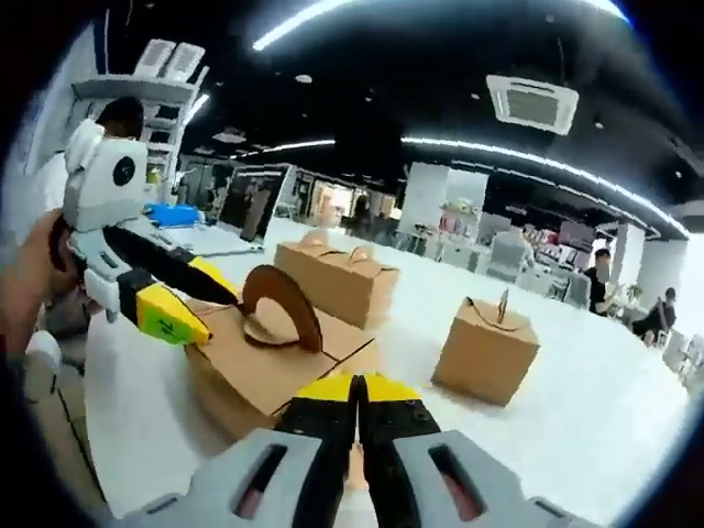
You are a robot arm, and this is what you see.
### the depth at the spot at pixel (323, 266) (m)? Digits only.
0.326

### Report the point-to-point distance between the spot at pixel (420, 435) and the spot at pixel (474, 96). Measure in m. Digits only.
3.057

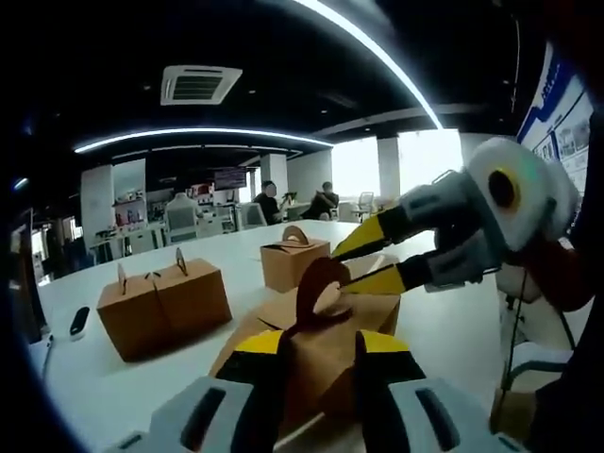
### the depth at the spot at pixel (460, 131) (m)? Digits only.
2.811

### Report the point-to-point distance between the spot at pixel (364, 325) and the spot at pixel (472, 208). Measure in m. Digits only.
0.124

